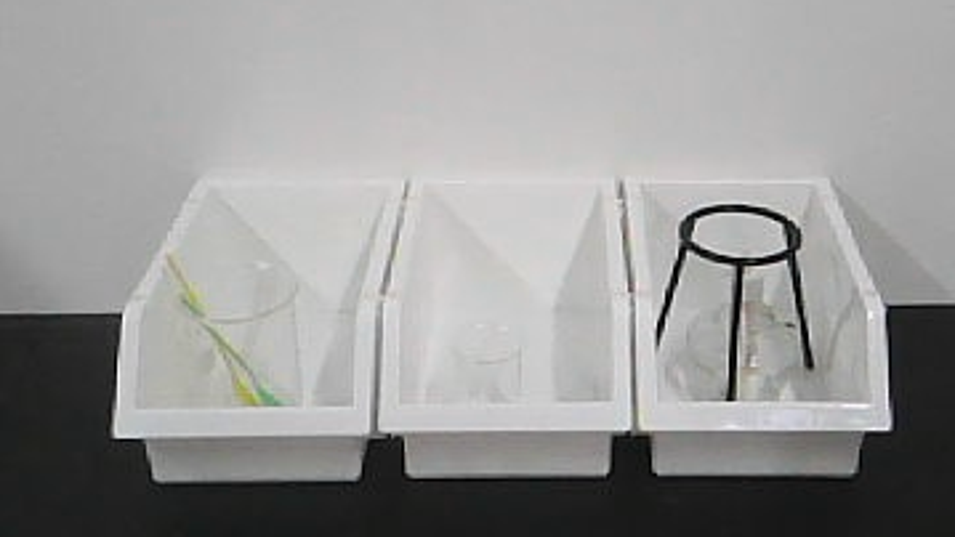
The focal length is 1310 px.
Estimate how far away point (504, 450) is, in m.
0.822
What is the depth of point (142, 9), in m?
0.922
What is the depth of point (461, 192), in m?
0.974
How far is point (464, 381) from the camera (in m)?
0.913
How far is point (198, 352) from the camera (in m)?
0.873
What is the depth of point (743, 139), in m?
0.969
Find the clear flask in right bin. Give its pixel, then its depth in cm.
(738, 346), 89.6 cm
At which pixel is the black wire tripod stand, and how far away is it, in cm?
(740, 232), 98.3 cm
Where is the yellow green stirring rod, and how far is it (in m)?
(248, 378), 0.906 m
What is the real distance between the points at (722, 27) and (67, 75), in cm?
47.3
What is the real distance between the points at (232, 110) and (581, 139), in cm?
25.5
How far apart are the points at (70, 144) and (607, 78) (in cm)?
40.1
